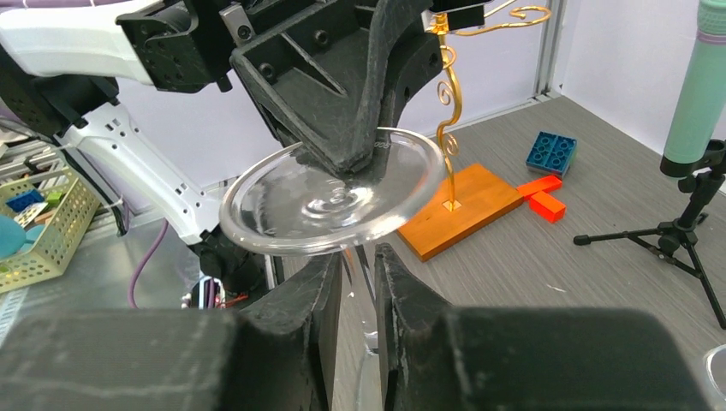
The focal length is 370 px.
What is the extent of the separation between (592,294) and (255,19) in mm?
532

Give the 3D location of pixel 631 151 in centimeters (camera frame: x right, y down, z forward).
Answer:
(49.7, -10.4, 68.3)

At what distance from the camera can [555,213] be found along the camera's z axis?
58.4 cm

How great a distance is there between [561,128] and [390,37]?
73.3cm

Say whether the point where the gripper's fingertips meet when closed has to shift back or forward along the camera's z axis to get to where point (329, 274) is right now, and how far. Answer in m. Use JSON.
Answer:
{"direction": "back", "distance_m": 0.045}

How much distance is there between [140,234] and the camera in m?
0.76

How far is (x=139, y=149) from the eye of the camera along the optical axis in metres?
0.45

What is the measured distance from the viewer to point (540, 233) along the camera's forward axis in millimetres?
586

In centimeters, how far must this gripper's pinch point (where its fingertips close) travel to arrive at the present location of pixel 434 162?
5.9

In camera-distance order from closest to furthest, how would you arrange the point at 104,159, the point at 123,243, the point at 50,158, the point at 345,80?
the point at 345,80
the point at 104,159
the point at 123,243
the point at 50,158

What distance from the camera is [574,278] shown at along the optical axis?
520 mm

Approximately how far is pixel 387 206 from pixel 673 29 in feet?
2.48

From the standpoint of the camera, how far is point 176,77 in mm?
270

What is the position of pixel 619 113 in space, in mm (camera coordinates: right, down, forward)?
(513, -188, 739)

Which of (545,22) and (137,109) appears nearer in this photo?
(137,109)

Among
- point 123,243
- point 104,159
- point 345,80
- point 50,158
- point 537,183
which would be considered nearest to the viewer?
point 345,80

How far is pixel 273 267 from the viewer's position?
2.085 feet

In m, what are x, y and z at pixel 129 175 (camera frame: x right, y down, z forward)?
(-0.286, -0.038, 0.445)

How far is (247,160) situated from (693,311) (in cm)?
80.3

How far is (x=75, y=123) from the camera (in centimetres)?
40.1

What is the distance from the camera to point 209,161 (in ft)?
2.62

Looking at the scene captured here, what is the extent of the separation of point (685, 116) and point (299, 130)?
1.274 ft

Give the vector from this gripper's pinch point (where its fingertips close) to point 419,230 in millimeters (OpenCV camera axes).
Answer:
(93, 23, 459)

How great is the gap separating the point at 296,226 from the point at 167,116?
72.5cm

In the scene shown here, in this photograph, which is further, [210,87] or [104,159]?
[210,87]

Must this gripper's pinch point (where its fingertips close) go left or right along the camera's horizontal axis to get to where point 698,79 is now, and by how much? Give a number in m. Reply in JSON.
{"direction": "right", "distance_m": 0.287}

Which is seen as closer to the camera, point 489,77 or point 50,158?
point 489,77
